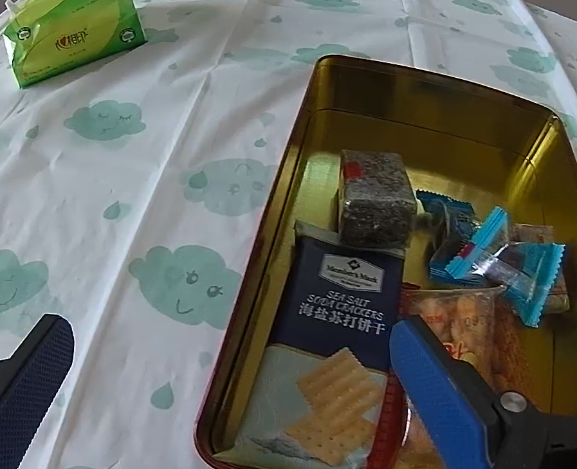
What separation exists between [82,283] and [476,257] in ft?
0.698

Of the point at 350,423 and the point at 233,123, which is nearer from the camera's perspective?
the point at 350,423

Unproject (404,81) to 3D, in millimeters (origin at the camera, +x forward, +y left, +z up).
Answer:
(237, -78, 97)

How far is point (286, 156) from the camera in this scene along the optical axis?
18.6 centimetres

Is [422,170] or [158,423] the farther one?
[422,170]

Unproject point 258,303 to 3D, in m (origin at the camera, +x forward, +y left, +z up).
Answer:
(0.170, 0.012, -0.030)

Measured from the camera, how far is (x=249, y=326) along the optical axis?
15.9 centimetres

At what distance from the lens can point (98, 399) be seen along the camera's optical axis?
170 mm

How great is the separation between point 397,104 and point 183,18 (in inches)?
9.62

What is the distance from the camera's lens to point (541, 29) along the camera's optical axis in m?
0.356

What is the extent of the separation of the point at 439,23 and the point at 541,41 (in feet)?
0.432

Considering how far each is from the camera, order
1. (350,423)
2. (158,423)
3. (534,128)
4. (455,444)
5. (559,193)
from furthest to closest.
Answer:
1. (534,128)
2. (559,193)
3. (158,423)
4. (350,423)
5. (455,444)

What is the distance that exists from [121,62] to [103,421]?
0.965 feet

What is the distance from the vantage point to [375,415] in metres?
0.146

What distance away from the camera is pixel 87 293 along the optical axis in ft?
0.656

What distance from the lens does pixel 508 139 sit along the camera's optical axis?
0.251m

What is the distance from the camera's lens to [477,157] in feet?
0.851
